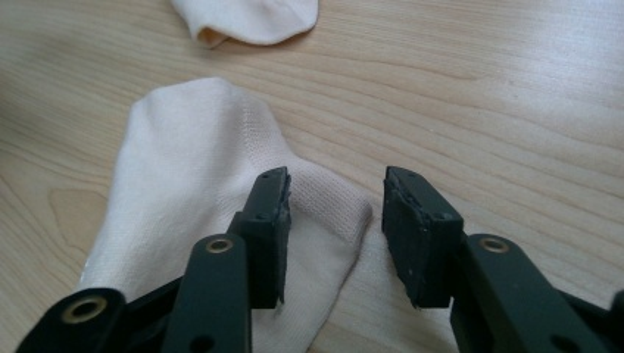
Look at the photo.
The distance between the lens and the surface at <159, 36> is twenty centimetres.
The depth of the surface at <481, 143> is twelve centimetres.
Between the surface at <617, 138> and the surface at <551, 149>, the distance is two centimetres.
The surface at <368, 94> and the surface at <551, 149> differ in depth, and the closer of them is the surface at <551, 149>.
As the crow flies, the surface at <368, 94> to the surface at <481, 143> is five centimetres.
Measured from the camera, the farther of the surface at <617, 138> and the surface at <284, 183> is the surface at <617, 138>.
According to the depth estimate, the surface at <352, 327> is ten centimetres from the camera.
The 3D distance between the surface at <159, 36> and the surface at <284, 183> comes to sixteen centimetres.
